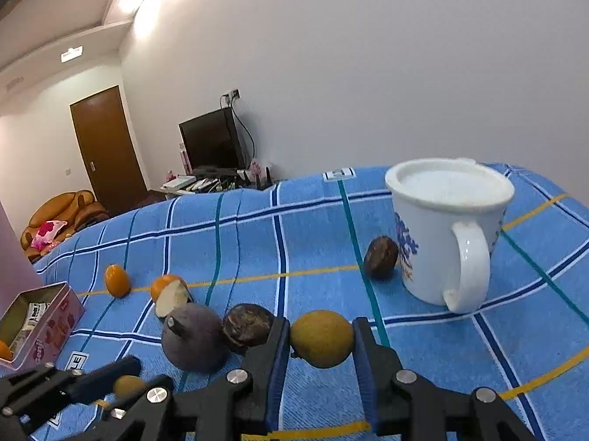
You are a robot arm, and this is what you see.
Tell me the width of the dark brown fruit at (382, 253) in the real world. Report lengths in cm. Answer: Approximately 2.8cm.
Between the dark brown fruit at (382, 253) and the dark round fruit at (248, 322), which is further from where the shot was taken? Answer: The dark brown fruit.
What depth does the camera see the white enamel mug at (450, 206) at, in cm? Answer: Approximately 14.6cm.
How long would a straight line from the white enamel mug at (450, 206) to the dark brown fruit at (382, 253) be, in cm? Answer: Approximately 8.8cm.
